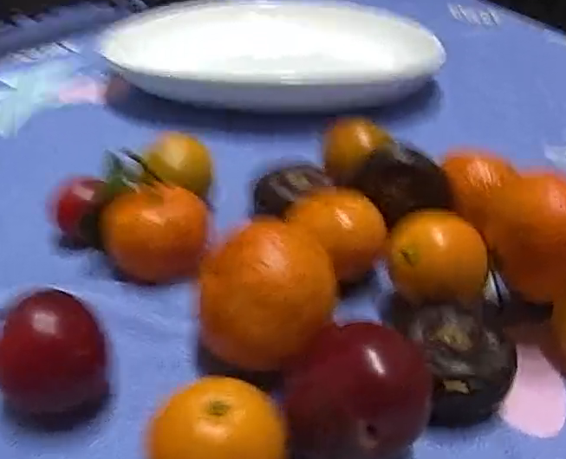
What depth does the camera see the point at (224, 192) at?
roughly 0.263 meters
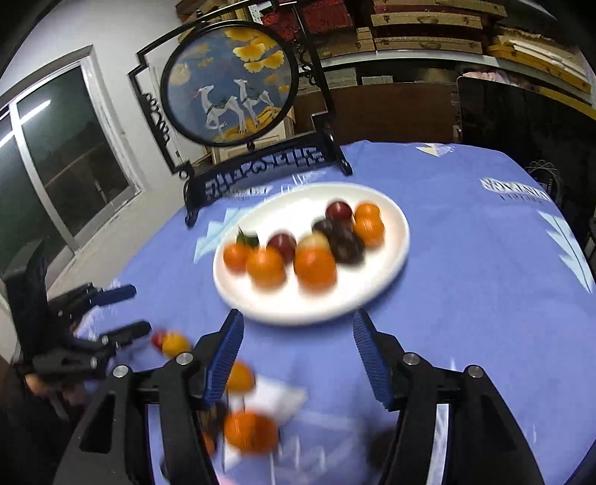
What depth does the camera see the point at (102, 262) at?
roughly 0.968 meters
